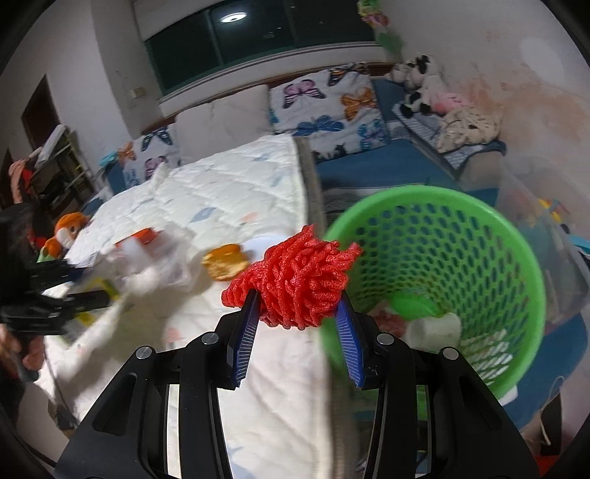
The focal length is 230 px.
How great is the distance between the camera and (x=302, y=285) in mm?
109

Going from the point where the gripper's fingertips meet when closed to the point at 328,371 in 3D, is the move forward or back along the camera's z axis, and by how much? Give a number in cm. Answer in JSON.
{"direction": "forward", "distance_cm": 2.3}

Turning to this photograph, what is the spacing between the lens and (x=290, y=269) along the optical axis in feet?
0.382

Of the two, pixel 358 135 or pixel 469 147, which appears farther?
pixel 358 135

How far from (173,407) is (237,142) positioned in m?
1.155

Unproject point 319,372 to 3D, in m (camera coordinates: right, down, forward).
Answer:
(0.018, 0.104, 0.153)

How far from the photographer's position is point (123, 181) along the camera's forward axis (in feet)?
4.312

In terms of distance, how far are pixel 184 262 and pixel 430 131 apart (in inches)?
41.99

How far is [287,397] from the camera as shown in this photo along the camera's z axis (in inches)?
5.57

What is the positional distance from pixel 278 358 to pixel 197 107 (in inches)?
52.82

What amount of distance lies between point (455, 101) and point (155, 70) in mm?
2449

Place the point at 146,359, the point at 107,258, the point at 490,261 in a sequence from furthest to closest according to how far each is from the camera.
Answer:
the point at 490,261 > the point at 107,258 > the point at 146,359

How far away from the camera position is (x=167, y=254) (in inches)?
11.59

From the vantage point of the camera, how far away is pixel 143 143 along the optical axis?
1.071 metres

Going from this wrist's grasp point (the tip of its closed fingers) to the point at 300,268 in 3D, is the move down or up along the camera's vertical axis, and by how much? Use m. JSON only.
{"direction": "up", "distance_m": 0.021}

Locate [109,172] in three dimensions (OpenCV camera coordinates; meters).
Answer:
(-1.473, -0.515, 1.283)

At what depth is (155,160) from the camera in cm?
112.4

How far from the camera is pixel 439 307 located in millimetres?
355

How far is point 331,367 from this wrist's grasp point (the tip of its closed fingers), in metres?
0.075

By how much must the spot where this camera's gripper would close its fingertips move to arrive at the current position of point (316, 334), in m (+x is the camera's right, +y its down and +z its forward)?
(0.015, 0.043, 0.045)

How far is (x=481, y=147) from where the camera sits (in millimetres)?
569

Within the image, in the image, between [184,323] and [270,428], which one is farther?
[184,323]

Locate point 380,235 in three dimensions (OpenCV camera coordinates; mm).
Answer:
(115, -3, 296)

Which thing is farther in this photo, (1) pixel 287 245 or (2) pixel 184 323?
(2) pixel 184 323

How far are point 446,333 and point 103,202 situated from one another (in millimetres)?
2168

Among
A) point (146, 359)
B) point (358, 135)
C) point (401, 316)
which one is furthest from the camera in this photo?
point (358, 135)

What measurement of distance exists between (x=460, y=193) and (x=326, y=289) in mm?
260
